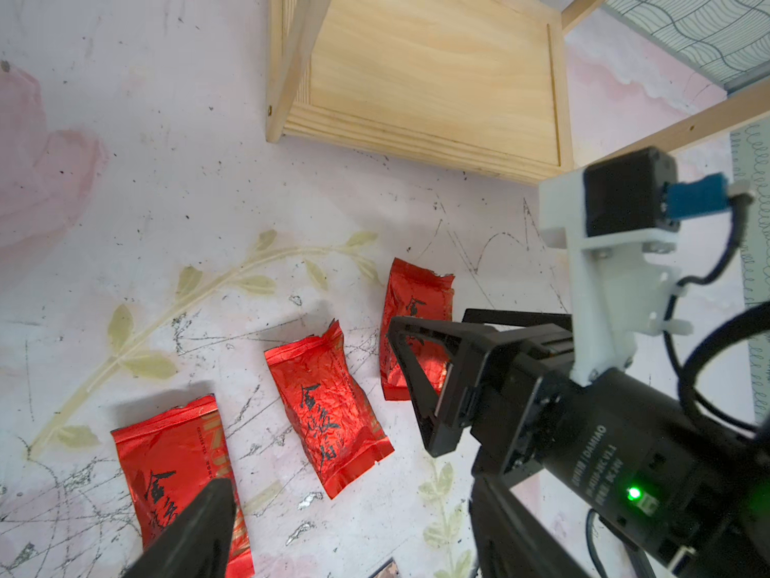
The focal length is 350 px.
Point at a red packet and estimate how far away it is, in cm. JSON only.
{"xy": [326, 403], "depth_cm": 21.9}
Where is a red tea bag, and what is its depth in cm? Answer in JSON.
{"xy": [419, 292], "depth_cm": 26.2}
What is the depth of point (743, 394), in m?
0.48
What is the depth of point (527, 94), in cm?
33.4
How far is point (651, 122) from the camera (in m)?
0.46
